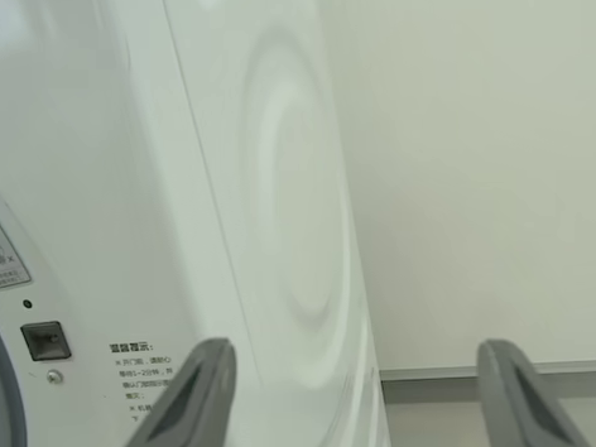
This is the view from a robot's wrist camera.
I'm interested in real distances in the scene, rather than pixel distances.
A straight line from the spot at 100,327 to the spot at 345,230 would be 39.7cm long.
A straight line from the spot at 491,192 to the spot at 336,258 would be 37.0cm long.
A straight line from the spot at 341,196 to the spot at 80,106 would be 42.4cm long.
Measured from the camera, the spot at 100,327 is 29.7cm away.
